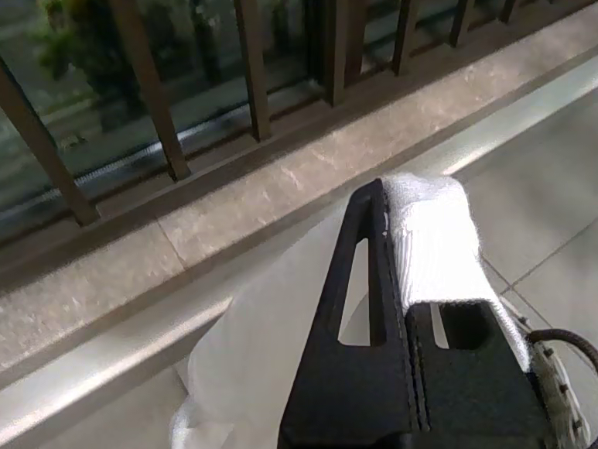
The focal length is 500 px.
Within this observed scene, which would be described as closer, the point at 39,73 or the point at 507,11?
the point at 39,73

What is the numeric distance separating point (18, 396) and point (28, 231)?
24.4 cm

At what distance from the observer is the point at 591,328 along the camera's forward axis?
899 millimetres

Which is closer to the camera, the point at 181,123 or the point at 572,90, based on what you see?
the point at 181,123

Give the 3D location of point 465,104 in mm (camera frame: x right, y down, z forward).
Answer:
(285, -204, 836)

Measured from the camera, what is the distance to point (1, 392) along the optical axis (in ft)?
2.302

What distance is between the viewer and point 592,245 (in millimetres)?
993

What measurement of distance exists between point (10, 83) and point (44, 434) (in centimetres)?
57.1

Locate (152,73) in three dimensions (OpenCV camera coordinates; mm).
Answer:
(-156, -164, 559)

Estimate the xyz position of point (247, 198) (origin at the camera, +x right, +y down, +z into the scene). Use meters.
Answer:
(-0.072, -0.038, 0.740)

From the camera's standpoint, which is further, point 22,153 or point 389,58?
point 389,58

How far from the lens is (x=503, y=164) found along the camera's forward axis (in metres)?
1.112

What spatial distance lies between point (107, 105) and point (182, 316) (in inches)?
14.53

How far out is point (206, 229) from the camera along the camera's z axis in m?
0.712

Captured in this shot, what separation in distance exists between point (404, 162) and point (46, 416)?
2.197 ft

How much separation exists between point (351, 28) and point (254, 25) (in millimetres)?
184

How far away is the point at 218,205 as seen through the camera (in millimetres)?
733

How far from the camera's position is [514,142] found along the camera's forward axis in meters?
1.085

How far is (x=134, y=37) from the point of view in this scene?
0.519 m

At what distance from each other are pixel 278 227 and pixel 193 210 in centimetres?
12.0

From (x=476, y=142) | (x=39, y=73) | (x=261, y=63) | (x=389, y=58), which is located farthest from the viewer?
(x=476, y=142)

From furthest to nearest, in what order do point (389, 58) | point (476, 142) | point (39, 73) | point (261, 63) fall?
point (476, 142) > point (389, 58) > point (261, 63) > point (39, 73)

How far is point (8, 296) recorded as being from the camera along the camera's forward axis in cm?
66.3
